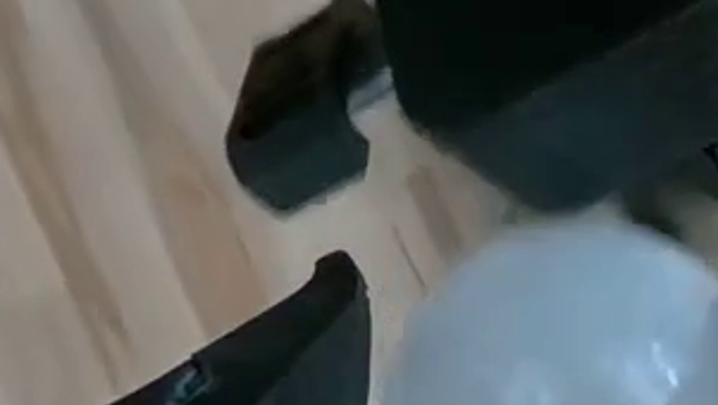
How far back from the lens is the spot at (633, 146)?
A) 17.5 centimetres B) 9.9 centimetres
B)
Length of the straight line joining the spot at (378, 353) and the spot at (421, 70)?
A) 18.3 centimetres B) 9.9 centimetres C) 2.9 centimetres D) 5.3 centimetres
A)
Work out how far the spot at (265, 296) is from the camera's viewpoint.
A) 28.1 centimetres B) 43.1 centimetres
A)
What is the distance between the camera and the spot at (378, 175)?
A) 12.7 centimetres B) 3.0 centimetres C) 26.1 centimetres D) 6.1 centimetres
C)
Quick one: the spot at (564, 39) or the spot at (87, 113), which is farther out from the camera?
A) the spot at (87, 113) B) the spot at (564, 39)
A)
